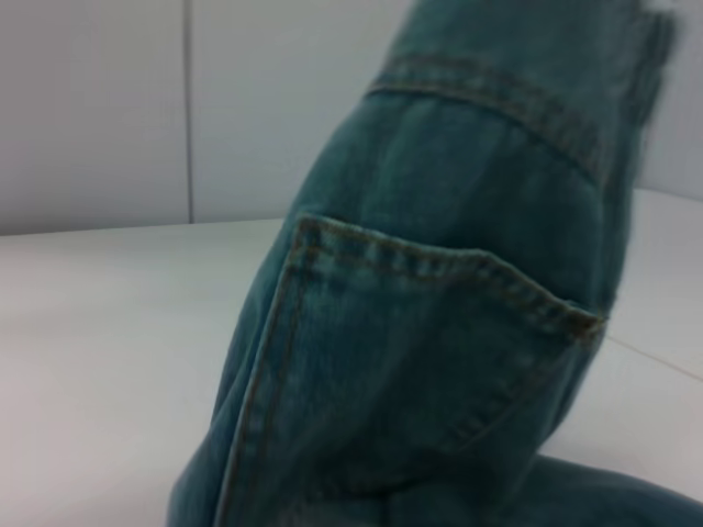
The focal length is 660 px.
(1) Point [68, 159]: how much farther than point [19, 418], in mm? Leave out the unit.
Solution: 315
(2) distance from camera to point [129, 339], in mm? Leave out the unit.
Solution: 464
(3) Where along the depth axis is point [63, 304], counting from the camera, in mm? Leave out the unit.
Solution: 520
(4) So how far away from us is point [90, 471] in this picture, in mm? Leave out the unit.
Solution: 321
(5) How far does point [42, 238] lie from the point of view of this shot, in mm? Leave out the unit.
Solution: 679
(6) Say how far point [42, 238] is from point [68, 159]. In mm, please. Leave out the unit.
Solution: 84
